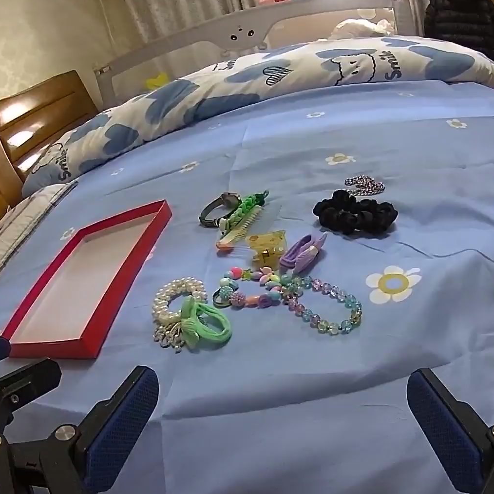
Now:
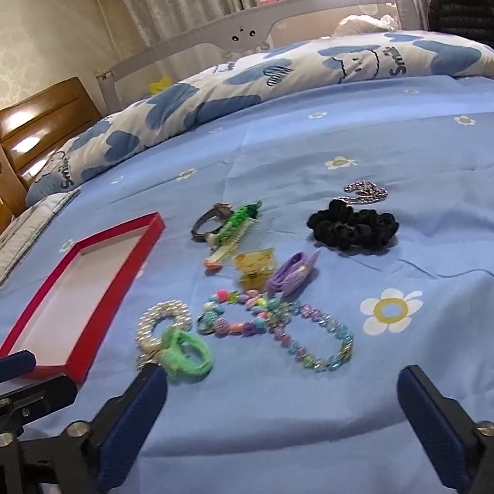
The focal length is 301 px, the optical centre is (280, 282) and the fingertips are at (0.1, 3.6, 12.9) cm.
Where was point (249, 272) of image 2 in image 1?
[262, 251]
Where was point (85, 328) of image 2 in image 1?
[97, 307]
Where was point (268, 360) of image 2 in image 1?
[283, 327]
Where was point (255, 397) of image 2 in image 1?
[273, 359]
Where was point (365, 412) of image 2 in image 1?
[378, 366]
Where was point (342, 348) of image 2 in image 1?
[352, 314]
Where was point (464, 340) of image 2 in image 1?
[458, 309]
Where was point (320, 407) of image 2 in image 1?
[337, 363]
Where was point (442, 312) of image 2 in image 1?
[438, 285]
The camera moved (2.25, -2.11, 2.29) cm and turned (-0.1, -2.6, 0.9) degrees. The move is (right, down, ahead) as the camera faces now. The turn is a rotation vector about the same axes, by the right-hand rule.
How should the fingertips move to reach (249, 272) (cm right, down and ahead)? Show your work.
Same point in image 1: (262, 251)
Lens distortion: small
With the camera's turn undone = (262, 251) rotated by (0.1, 2.6, -0.9) degrees = (275, 251)
Disparity in x = 275 - 249 = 26 px
Pixels from centre = 275 - 280 = -5 px
Depth = (focal length * move right - pixels from centre * move ahead) / disparity = (301 * 2.25 - (-5) * 2.29) / 26 = (677.25 - (-11.45)) / 26 = 688.7 / 26 = 26.5 cm
Right of the camera = (x - centre x) * depth / focal length = (249 - 280) * 26.5 / 301 = -2.7 cm
Down from the camera = (y - centre y) * depth / focal length = (272 - 282) * 26.5 / 301 = -0.9 cm
Offset = (right, down, depth) - fingertips = (-2.7, -0.9, 26.5) - (0.1, 3.6, 12.9) = (-2.8, -4.5, 13.6) cm
Between the fingers? no
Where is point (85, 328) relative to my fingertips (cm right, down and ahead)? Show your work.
Same point in image 1: (97, 307)
Lens distortion: too large to triangulate
Estimated depth ≈ 25.5 cm
Right of the camera ≈ -19.7 cm
Down from the camera ≈ 4.6 cm
Offset = (right, down, depth) - fingertips = (-19.7, 4.6, 25.5) - (0.1, 3.6, 12.9) = (-19.8, 1.0, 12.6) cm
Between the fingers? no
